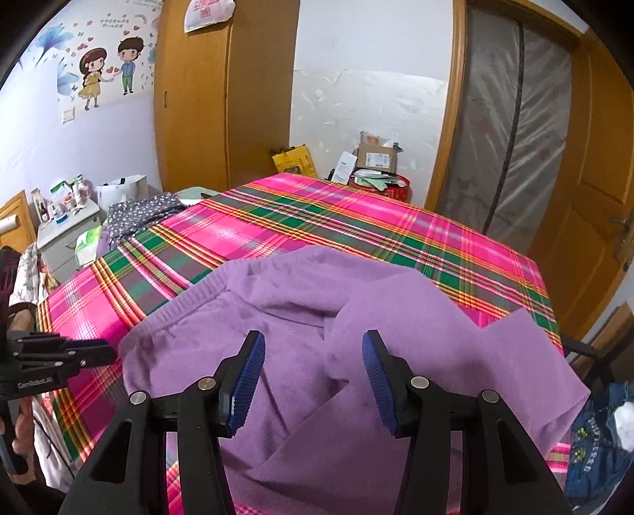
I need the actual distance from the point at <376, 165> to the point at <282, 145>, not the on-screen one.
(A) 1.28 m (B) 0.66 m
(B)

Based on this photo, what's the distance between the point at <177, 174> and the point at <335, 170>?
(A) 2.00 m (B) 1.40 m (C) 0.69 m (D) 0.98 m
(D)

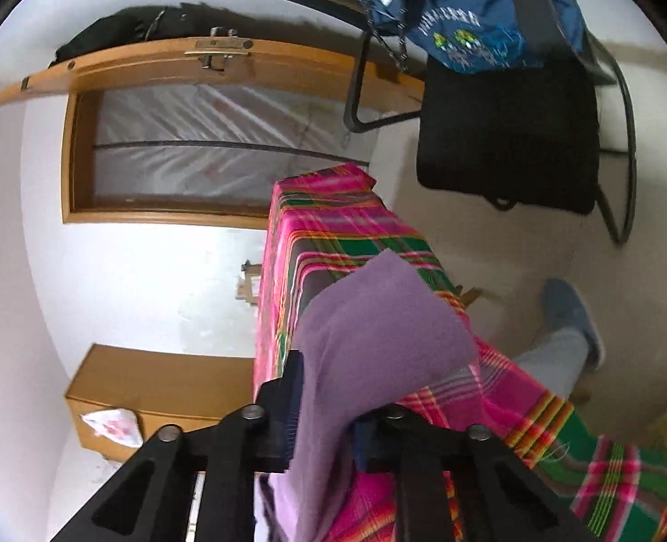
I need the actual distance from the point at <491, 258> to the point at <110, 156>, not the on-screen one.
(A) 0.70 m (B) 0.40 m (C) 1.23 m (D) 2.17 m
(D)

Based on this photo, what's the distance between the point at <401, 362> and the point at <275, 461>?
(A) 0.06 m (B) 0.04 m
(A)

